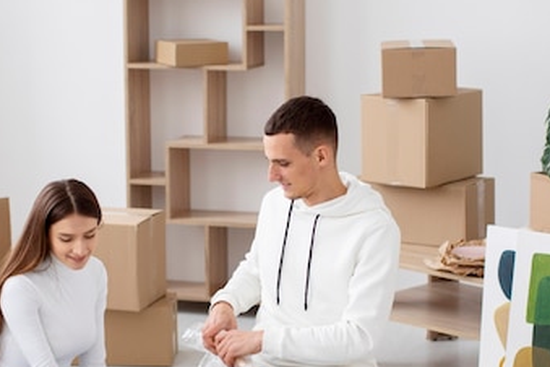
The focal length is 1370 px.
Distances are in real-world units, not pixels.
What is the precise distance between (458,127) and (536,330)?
0.97 metres

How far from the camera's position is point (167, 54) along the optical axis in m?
4.87

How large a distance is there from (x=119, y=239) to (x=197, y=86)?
1067mm

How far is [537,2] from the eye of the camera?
4835 mm

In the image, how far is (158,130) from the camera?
5269 millimetres

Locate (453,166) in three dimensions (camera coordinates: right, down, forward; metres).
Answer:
(0.58, -0.06, 4.49)

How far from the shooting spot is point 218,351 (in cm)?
328

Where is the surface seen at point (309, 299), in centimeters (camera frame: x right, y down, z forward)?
(8, 28, 337)

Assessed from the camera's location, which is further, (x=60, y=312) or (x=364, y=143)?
(x=364, y=143)

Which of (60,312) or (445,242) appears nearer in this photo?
(60,312)

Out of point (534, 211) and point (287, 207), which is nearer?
point (287, 207)

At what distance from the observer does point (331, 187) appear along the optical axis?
3388mm

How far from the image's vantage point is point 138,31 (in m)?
5.08

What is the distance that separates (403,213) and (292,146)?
4.42ft

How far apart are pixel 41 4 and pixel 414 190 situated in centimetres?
171

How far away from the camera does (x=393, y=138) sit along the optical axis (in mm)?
4430

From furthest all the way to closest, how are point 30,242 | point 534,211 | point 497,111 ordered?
point 497,111 > point 534,211 > point 30,242

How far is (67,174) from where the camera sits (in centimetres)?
538

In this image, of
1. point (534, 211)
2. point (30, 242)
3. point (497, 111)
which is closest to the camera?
point (30, 242)

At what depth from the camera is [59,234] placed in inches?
127

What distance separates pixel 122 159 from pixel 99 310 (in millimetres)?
1969

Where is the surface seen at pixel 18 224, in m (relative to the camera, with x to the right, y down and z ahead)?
(-1.02, 0.16, 5.46)

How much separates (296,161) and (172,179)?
1.81m
